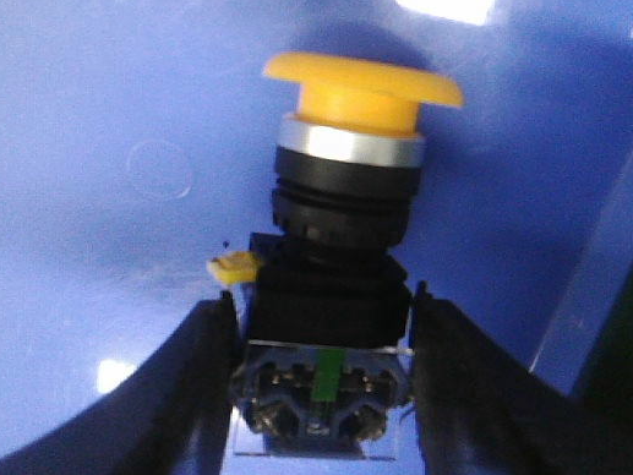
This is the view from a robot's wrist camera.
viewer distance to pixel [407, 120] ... 11.6 cm
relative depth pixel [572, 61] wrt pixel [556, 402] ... 5.1 cm
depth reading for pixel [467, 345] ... 10.0 cm
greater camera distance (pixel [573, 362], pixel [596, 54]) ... pixel [573, 362]
